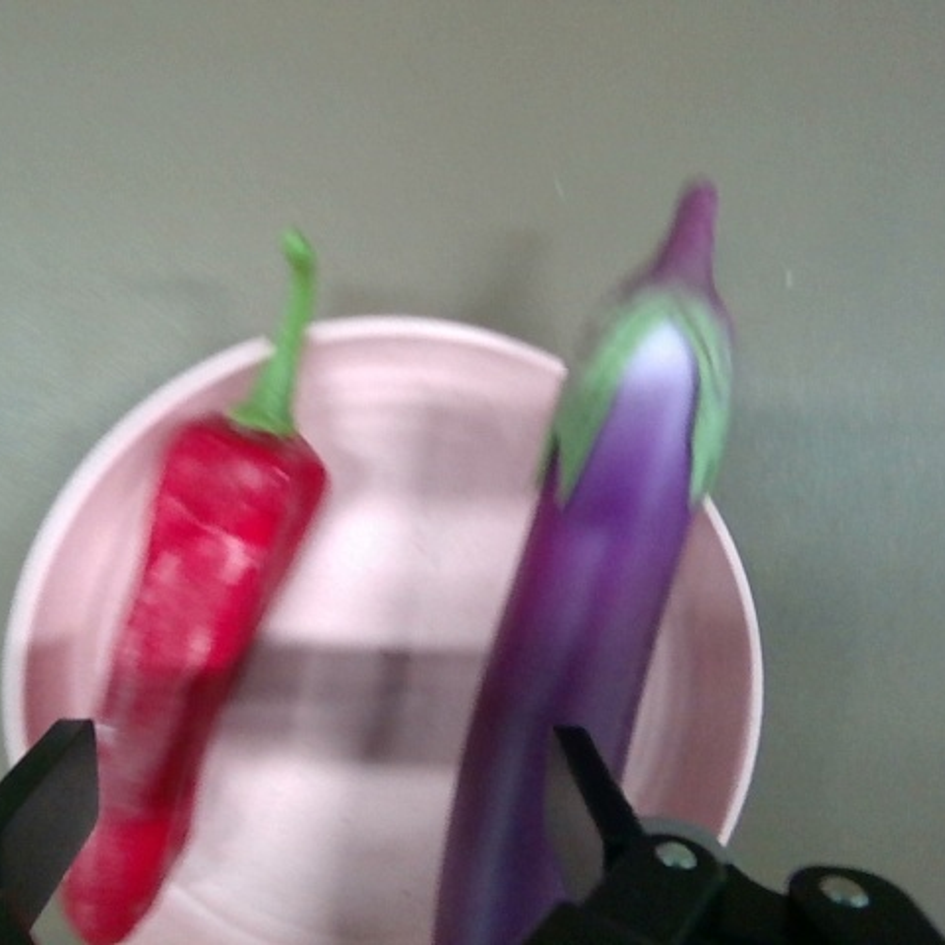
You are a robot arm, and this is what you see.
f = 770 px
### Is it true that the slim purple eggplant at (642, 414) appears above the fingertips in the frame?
yes

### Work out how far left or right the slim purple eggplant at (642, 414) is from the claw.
6.1cm right

